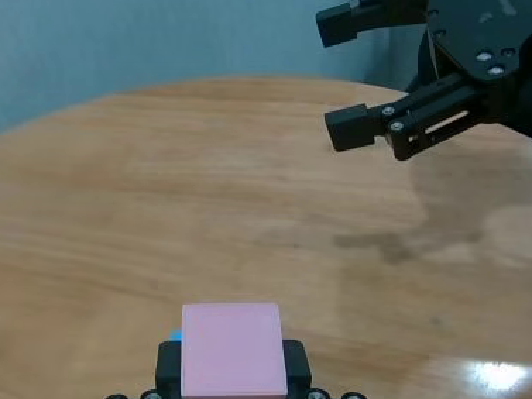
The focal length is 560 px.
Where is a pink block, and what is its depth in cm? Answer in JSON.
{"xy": [233, 357], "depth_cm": 16.2}
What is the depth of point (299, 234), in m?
0.338
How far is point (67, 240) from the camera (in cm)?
37.2
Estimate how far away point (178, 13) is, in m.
0.673
